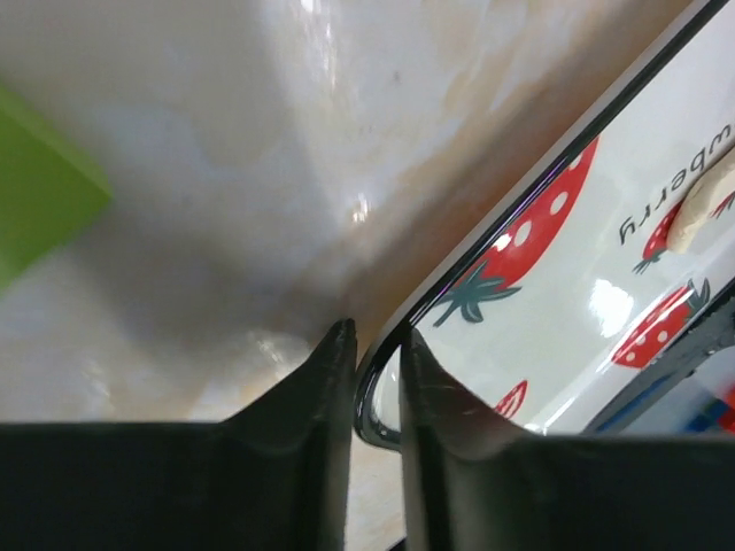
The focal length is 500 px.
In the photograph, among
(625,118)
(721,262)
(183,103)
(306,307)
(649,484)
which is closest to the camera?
(649,484)

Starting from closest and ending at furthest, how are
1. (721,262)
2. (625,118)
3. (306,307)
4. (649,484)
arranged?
(649,484) < (306,307) < (625,118) < (721,262)

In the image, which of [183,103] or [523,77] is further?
[523,77]

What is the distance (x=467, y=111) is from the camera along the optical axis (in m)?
0.125

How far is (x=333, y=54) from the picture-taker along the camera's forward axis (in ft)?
0.317

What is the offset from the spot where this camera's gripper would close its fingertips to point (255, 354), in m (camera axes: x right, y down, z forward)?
(-0.032, 0.002, -0.013)

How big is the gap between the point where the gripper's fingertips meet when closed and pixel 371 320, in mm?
8

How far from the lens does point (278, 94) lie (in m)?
0.095

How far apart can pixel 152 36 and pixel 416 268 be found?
9.4 centimetres

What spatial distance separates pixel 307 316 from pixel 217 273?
1.29 inches

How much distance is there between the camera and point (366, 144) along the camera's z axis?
0.114 m

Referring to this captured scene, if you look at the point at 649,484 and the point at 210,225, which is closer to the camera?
the point at 649,484

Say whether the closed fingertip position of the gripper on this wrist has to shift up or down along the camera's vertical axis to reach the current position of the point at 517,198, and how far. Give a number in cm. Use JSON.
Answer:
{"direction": "up", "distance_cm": 4.3}

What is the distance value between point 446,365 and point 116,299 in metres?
0.130

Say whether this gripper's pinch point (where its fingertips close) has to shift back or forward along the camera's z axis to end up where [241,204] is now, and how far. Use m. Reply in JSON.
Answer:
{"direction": "back", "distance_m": 0.044}

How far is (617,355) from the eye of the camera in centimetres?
32.1

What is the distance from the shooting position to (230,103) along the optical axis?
0.091 metres

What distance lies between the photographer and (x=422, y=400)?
9.1 cm

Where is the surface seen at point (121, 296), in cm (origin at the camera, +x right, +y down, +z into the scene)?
(-5.1, 0.4, 10.3)

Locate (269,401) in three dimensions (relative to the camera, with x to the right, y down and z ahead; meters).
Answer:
(-0.018, 0.023, 0.089)

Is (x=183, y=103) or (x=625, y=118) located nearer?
(x=183, y=103)

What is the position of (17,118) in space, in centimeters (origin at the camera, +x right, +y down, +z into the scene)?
(-4.8, -2.1, 6.7)

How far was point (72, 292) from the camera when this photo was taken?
97mm

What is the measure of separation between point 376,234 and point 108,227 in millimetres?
65

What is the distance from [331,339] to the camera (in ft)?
0.423

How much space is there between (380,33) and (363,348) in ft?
0.309

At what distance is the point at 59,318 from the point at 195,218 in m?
0.033
